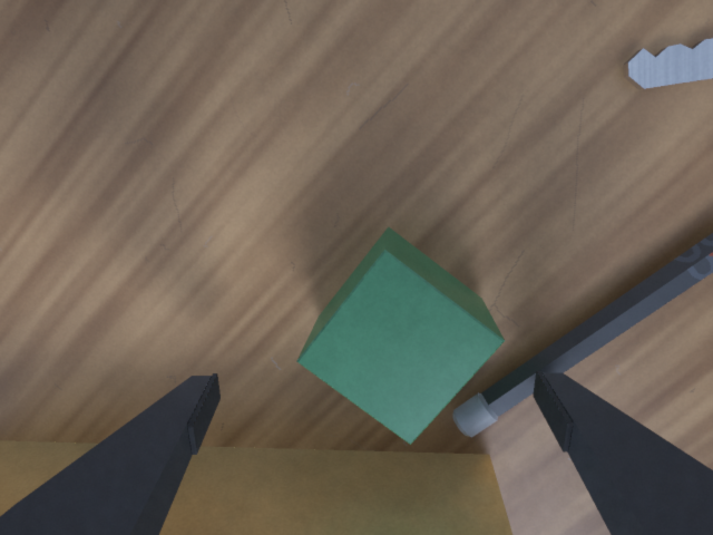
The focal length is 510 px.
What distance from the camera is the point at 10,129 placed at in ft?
0.40

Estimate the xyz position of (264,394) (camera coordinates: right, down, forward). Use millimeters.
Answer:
(-24, 33, 133)

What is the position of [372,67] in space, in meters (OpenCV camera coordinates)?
(0.004, -0.044, 0.112)

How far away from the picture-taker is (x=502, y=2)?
10.7 cm

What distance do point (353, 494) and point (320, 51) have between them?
0.10 m

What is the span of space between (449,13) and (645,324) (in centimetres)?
8.4

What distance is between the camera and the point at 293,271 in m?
0.12

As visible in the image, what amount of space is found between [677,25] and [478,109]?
43 mm

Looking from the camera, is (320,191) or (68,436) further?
(68,436)

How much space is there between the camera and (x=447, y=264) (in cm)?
12.1

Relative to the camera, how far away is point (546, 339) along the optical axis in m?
0.12

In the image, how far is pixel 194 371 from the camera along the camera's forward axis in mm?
133

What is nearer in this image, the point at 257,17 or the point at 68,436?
the point at 257,17

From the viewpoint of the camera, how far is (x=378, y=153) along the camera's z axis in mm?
116

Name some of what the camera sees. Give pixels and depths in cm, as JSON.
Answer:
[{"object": "cube", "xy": [400, 337], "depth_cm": 9.6}, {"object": "pencil", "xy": [588, 337], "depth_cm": 11.5}]

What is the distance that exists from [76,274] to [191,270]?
31 millimetres

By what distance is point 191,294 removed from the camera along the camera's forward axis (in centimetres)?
12.8
